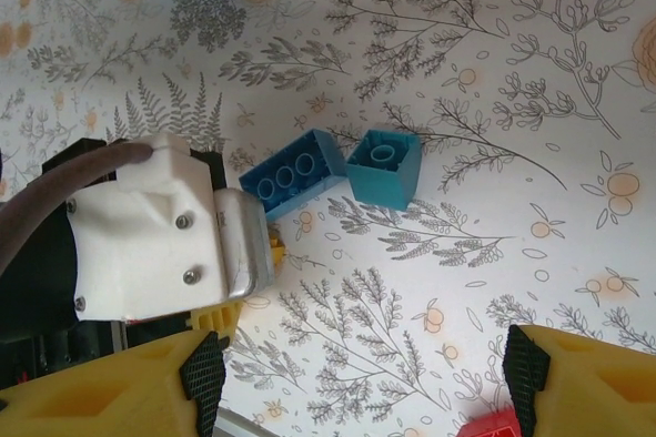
**Question:** Suppose the red block at pixel (494, 432) were carried across to the other side of the gripper. Would the gripper then be to the right of it, as the camera sees it?
**Answer:** yes

**Question:** If this photo were printed as a transparency, would the red block at pixel (494, 432) appear on the left or right when viewed face-up?
**Answer:** right

